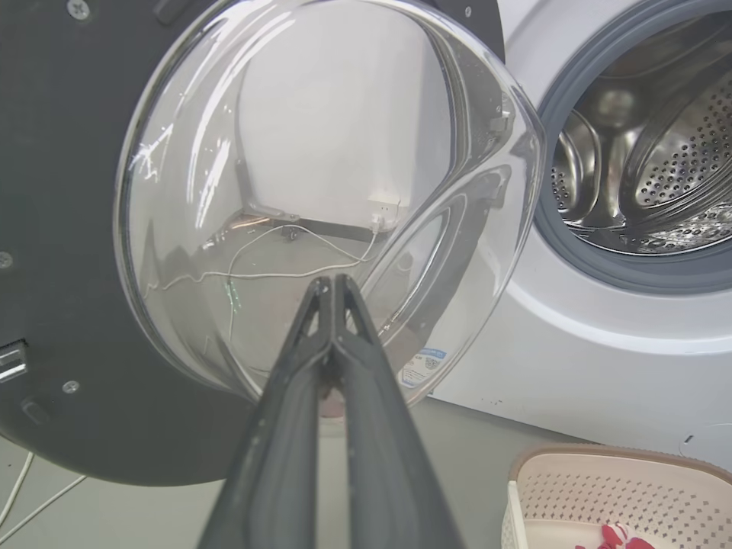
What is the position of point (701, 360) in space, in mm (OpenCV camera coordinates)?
(432, 111, 496)

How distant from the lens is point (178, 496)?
1.866ft

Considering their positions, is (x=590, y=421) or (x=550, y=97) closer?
(x=550, y=97)

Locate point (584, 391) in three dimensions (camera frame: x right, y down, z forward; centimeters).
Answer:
(32.7, 17.5, 58.2)

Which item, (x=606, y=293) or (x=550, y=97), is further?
(x=606, y=293)

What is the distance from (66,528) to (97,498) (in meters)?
0.053

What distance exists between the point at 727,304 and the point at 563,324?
183 mm

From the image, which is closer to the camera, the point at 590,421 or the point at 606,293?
the point at 606,293

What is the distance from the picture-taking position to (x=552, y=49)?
391mm

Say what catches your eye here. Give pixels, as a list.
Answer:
- door (313, 191)

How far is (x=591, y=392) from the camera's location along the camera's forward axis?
0.578m

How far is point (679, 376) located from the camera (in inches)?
20.45

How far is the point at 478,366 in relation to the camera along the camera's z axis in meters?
0.621

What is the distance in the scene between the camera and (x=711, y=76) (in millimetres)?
634

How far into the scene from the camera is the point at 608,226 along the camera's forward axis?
2.684ft

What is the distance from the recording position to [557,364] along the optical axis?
57.0 centimetres

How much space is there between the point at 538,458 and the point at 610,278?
0.809 feet

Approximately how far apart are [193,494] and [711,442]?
77.9 centimetres
